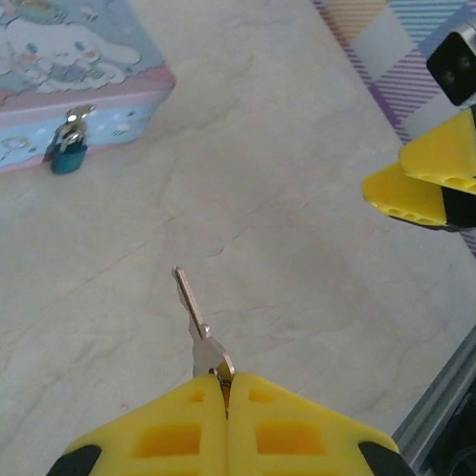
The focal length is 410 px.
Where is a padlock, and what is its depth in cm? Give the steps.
Location: (70, 148)
Opposite edges: (55, 136), (84, 141)
Apparent span = sqrt((84 - 55)**2 + (141 - 136)**2) = 29 px
Actual span ~ 2.2 cm
Depth = focal length * actual span / apparent span = 410 * 2.2 / 29 = 31.1 cm
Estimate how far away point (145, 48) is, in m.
0.326
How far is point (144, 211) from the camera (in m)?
0.354
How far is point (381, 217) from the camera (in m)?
0.549
